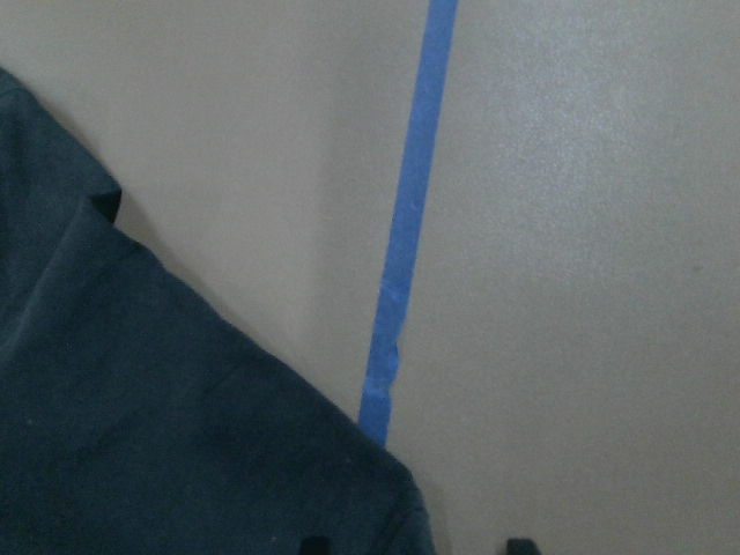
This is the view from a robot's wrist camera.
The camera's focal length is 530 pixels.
[request] Camera-to-pixel (616, 459) range? (Unit: inches)
[reply] 6.2 in
[request] Work out how far pixel (590, 302) is from the camera's viewpoint. (Unit: inches)
[reply] 6.6 in
[request] pixel (361, 363) further than 13 in from cam
[reply] no
